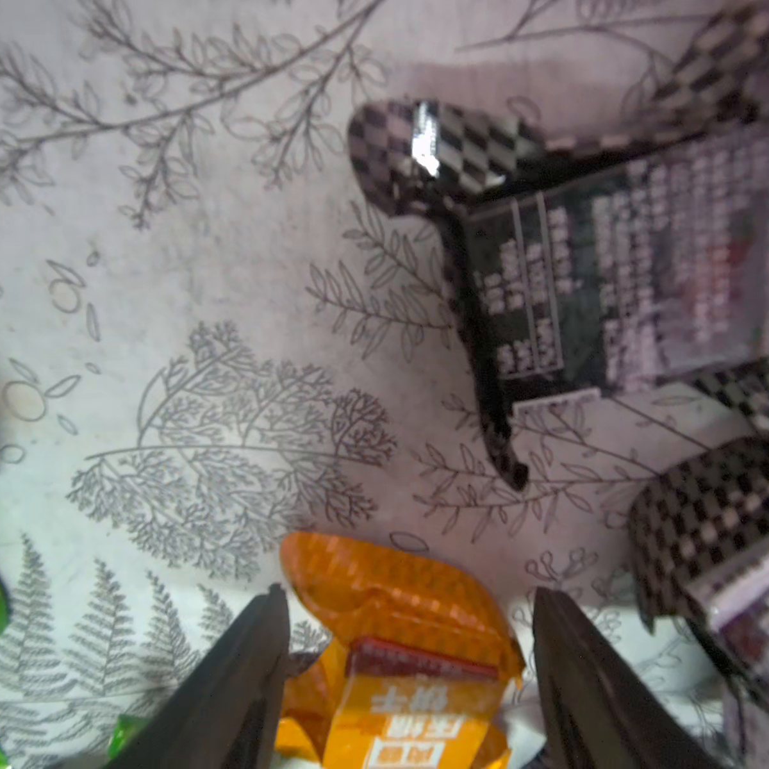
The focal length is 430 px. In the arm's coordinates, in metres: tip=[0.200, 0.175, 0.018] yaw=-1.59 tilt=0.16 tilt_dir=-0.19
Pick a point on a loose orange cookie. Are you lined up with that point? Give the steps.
Loose orange cookie: pixel (399, 667)
Going straight down, the gripper lands at: (408, 623)
Gap right in the picture ~ -0.002 m
Gap up in the picture ~ 0.001 m
Picture right, in the arm's axes = (cos(yaw), sin(yaw)) = (cos(-1.59), sin(-1.59)) = (-0.019, -1.000)
Picture up, in the arm's axes = (-sin(yaw), cos(yaw)) = (1.000, -0.019)
Move = gap right * picture right + gap up * picture up = -0.002 * (-0.019, -1.000) + 0.001 * (1.000, -0.019) = (0.001, 0.002) m
Goal = tip + move = (0.200, 0.175) + (0.001, 0.002) = (0.201, 0.177) m
Length of the move = sqrt(0.001**2 + 0.002**2) = 0.002 m
Lined up (within 0.02 m)? 0.002 < 0.02, so yes
